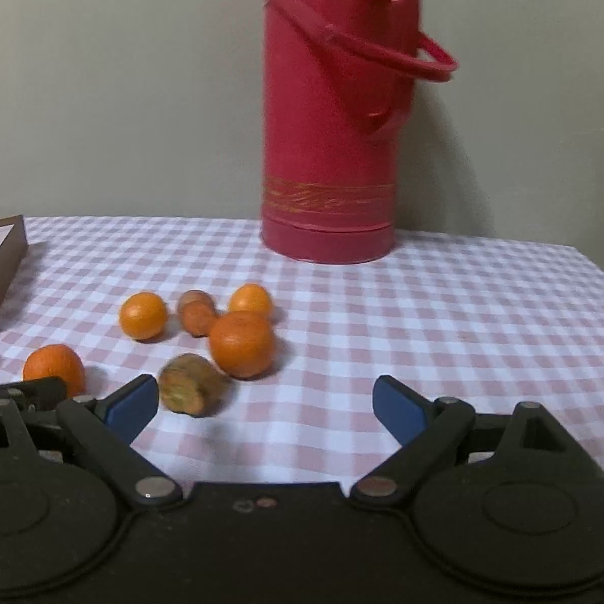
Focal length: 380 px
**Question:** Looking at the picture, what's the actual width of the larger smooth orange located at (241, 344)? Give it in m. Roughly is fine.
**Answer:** 0.04 m.

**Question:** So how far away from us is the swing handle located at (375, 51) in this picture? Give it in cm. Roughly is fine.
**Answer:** 23 cm.

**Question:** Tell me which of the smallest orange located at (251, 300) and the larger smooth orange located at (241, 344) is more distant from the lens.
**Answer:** The smallest orange.

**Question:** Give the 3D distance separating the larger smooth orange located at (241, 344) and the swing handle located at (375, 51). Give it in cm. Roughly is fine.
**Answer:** 23 cm.

